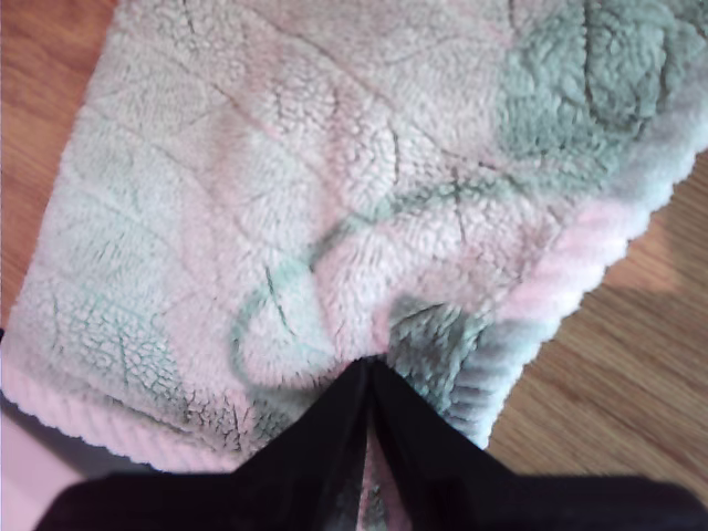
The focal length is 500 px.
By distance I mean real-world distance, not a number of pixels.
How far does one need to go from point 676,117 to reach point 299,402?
4.11 inches

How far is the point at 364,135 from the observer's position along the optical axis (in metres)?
0.116

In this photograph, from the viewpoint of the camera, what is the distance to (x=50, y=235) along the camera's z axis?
0.146 m

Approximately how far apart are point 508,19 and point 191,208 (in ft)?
0.293

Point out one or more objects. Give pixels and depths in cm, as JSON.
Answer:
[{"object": "tea towel", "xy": [278, 165], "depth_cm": 12.6}]

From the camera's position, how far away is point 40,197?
16.4cm

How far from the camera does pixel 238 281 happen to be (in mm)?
132

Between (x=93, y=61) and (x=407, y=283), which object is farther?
(x=93, y=61)

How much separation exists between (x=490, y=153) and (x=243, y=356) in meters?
0.081

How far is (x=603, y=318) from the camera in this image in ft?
0.376

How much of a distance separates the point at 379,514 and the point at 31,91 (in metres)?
0.162

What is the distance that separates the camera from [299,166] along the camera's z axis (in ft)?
0.406

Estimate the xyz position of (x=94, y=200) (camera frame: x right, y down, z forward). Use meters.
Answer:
(-0.075, -0.019, 0.142)

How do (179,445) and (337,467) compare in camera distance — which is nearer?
(337,467)

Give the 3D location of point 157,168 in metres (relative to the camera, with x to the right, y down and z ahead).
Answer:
(-0.055, -0.027, 0.137)

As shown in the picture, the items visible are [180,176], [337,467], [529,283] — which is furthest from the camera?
[180,176]

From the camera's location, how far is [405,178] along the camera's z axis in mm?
114

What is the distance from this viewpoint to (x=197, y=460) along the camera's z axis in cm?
14.0
